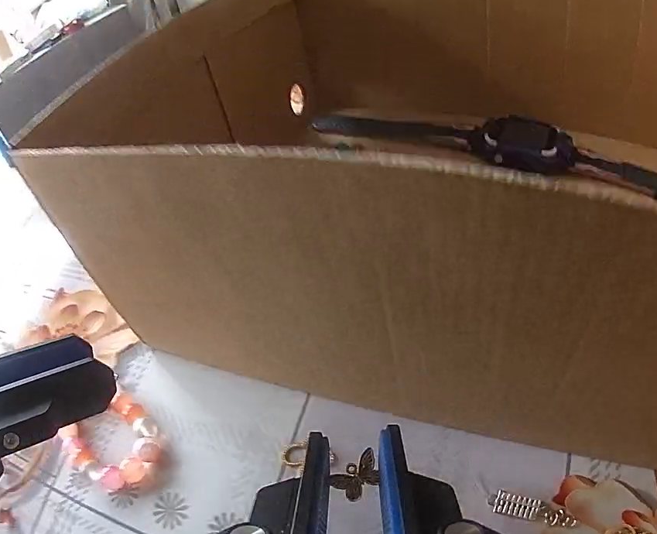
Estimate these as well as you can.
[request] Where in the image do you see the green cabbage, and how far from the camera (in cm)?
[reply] green cabbage not visible
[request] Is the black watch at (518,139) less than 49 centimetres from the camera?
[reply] yes
